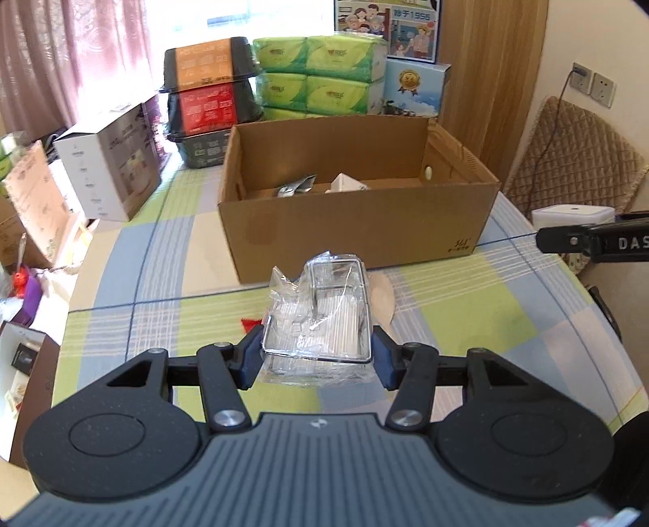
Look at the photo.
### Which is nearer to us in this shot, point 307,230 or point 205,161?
point 307,230

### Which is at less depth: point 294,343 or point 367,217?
point 294,343

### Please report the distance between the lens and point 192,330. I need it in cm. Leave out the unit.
33.2

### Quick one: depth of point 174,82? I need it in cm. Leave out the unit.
44.1

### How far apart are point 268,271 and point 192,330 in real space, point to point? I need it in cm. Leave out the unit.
11.9

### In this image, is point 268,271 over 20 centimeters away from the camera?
yes

